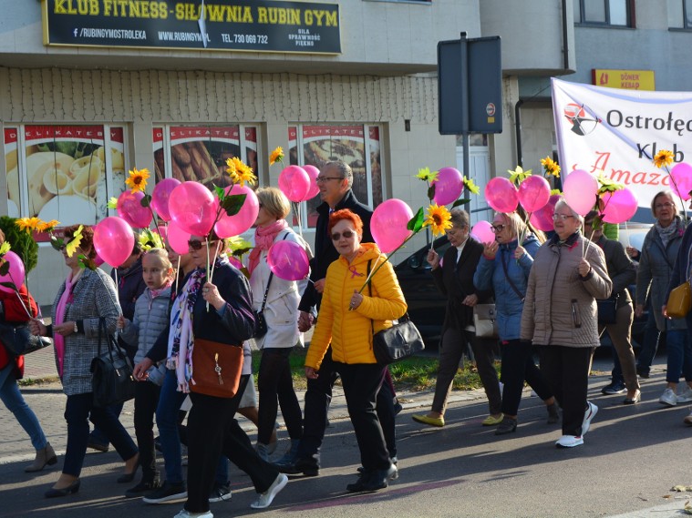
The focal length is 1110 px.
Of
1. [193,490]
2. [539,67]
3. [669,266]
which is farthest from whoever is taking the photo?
[539,67]

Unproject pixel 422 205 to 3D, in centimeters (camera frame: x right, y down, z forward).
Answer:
(141, -99, 2050)

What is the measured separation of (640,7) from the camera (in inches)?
989

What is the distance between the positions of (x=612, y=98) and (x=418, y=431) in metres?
5.29

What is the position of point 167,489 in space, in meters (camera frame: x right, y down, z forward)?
(-1.08, 1.39, 6.70)

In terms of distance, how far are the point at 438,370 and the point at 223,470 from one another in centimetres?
259

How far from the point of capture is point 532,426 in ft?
28.8

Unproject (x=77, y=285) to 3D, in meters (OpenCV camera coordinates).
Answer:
(-1.73, 0.17, 7.16)

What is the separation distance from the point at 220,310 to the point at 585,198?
3.40 metres

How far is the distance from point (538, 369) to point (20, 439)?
418 cm

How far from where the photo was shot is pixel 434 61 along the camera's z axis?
1949 cm

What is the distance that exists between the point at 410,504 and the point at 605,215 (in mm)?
4020

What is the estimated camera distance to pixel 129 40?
1635 cm

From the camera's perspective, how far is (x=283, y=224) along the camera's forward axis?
7.68 metres

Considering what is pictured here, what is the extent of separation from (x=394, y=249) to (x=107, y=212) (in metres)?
11.5

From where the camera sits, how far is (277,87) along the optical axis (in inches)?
759

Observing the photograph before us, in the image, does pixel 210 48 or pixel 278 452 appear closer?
pixel 278 452

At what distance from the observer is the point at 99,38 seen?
634 inches

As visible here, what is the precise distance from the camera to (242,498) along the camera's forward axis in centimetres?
679

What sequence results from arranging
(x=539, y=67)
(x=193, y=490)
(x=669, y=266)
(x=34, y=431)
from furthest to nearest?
(x=539, y=67)
(x=669, y=266)
(x=34, y=431)
(x=193, y=490)

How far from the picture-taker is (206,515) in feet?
19.8

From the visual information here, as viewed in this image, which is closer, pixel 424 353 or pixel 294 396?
pixel 294 396

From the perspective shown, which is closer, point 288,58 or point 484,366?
point 484,366
